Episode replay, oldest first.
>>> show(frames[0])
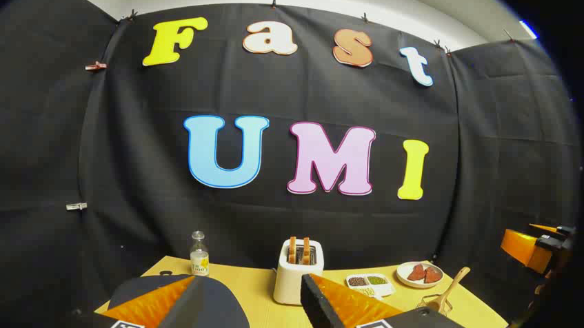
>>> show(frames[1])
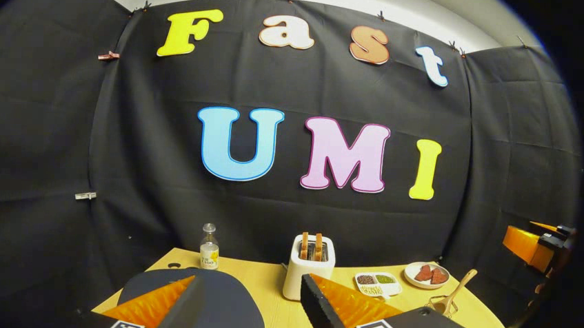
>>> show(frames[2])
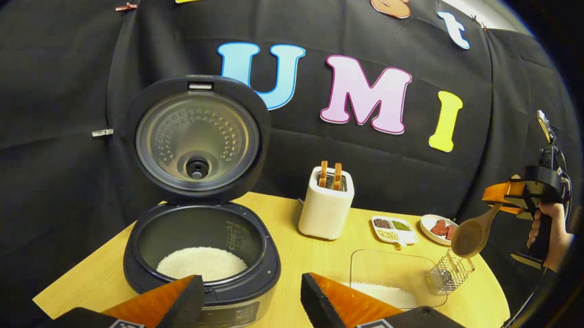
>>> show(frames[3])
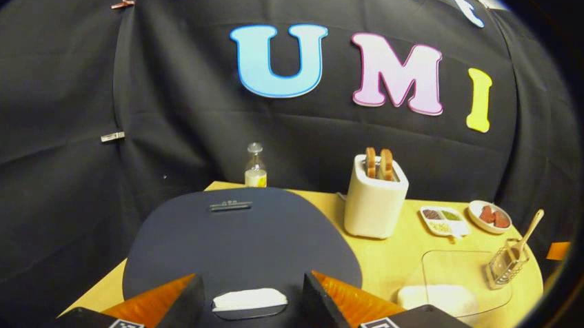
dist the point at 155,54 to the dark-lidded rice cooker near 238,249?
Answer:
87.5 cm
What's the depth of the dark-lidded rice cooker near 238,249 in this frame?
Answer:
19.5 cm
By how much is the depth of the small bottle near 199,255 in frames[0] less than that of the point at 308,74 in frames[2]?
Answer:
16.4 cm
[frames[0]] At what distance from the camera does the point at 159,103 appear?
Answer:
76.8 cm
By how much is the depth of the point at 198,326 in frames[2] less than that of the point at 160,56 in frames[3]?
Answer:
44.5 cm
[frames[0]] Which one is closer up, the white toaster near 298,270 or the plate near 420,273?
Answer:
The white toaster
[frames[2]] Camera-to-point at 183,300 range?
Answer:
8.9 cm
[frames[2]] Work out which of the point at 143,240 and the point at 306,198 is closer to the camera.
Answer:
The point at 143,240
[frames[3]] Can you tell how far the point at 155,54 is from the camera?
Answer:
63.8 cm
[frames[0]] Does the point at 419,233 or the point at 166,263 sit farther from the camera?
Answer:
The point at 419,233
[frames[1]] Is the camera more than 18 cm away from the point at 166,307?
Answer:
No
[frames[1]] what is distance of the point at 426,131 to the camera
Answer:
84.7 cm
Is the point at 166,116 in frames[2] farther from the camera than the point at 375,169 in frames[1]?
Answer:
No
